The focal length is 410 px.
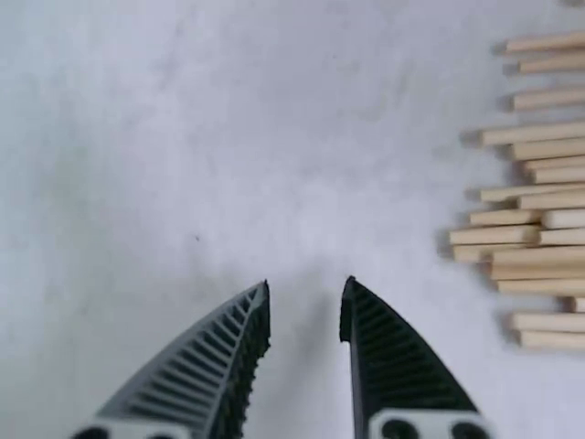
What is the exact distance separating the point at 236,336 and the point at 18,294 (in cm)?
8.7

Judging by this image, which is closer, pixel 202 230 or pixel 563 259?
pixel 563 259

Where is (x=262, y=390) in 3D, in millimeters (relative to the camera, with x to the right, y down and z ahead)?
(-6, 54, 129)

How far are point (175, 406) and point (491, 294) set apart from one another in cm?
9.2

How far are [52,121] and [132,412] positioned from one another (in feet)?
0.360

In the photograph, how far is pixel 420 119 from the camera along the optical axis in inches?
5.11

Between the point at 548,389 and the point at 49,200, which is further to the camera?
the point at 49,200

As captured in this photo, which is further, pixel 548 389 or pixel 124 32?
pixel 124 32

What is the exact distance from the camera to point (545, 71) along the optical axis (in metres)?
0.125

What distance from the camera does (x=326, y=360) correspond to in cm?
12.7

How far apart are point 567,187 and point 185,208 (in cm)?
11.2

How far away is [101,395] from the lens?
13.6 centimetres

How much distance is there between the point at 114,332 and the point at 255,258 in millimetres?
52

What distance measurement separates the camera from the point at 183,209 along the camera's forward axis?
5.41 inches

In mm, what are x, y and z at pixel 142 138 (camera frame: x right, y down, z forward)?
(-48, -26, 142)

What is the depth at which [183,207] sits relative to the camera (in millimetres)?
137

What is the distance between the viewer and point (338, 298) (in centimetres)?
12.8

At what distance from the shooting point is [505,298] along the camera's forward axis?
12.1cm

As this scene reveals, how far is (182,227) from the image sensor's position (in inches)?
5.39

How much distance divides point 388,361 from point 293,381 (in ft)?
0.144

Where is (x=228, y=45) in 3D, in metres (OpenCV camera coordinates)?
(-0.018, -0.057, 0.142)
